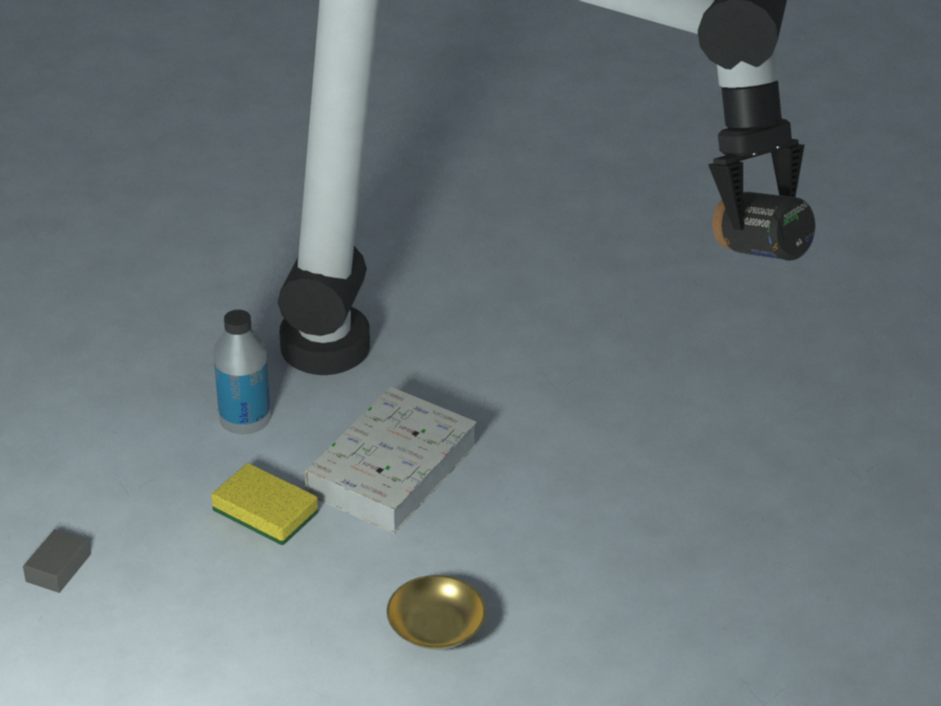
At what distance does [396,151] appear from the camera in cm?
265.7

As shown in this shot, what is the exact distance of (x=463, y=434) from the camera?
7.017ft

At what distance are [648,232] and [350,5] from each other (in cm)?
68.0

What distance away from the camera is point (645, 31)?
2932 millimetres

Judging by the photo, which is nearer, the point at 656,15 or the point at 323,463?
the point at 656,15

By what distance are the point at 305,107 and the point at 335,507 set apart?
839mm

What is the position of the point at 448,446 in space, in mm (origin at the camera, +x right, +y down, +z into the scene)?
(-25, 104, 2122)

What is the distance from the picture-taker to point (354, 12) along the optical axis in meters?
1.980

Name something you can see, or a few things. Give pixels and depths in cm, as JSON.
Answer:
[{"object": "bottle", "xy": [241, 376], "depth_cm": 213.3}, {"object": "jar", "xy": [768, 227], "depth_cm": 200.0}]

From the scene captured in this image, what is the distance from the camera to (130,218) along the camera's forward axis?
2.521m

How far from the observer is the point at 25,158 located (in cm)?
262.9

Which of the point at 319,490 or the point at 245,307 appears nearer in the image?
the point at 319,490

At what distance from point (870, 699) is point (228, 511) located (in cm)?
70.5

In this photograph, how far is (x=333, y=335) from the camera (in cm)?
226.2

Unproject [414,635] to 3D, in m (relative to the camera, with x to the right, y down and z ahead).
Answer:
(-0.057, 0.288, 1.942)

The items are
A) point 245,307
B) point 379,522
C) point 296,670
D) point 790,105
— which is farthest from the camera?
point 790,105

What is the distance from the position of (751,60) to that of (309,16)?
1141mm

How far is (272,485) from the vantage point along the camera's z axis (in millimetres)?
2083
